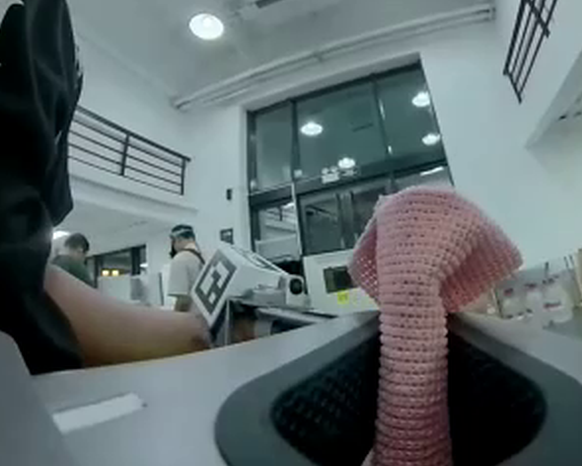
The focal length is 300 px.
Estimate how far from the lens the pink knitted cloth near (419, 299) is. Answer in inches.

3.6 inches

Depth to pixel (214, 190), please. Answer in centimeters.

573.2 centimeters

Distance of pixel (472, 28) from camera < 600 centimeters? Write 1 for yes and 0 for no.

1

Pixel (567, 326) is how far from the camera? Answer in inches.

90.6 inches

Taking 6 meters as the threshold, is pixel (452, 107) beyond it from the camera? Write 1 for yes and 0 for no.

0

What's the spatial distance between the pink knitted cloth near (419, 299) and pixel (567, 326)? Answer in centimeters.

370.9 centimeters

